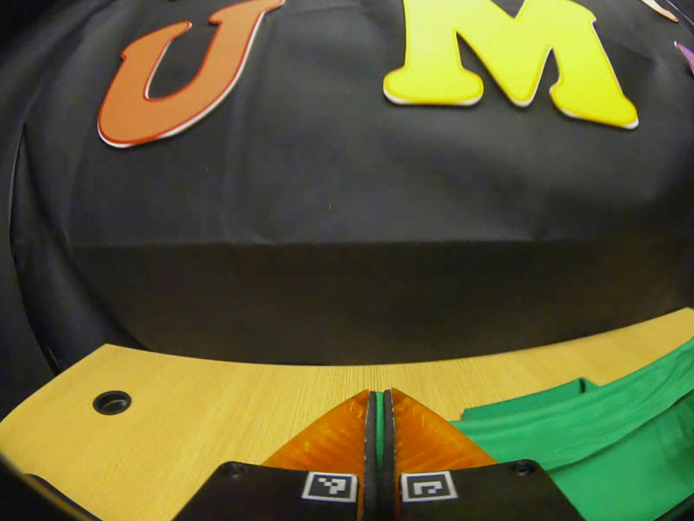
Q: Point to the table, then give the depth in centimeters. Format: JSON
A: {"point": [205, 416], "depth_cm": 21.2}
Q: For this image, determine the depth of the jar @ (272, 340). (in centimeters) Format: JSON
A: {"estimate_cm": null}
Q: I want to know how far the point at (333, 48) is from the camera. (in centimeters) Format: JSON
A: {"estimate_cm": 21.3}
